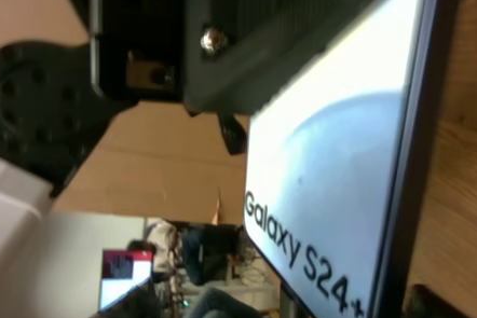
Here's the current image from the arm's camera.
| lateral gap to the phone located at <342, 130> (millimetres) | right: 11 |
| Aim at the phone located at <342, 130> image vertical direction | up |
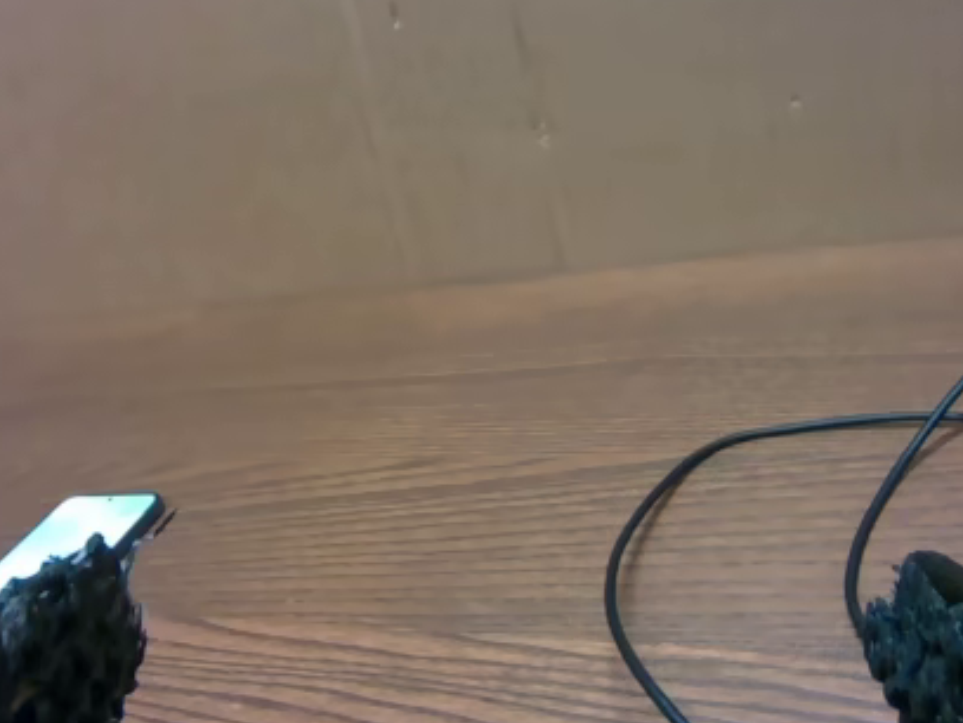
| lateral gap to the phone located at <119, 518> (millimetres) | left: 238 |
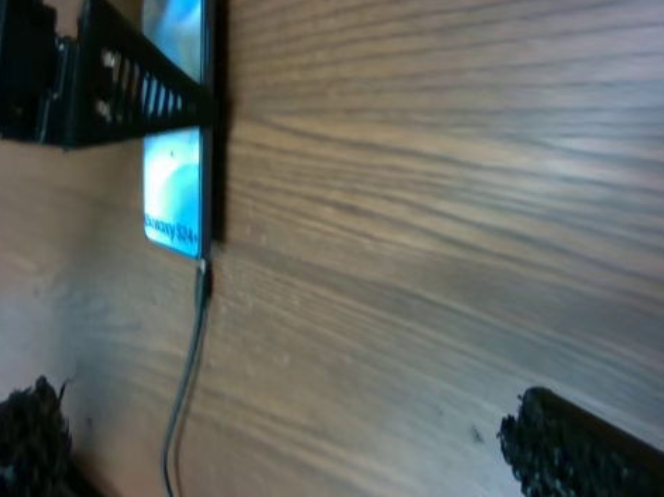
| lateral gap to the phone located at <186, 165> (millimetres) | left: 65 |
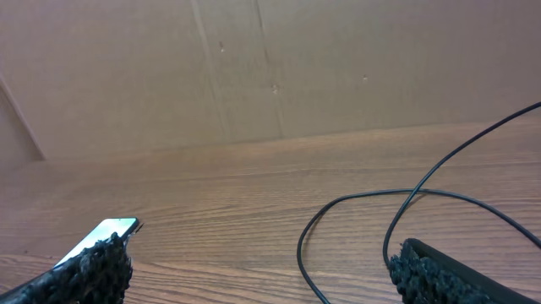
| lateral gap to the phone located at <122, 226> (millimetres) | left: 238 |
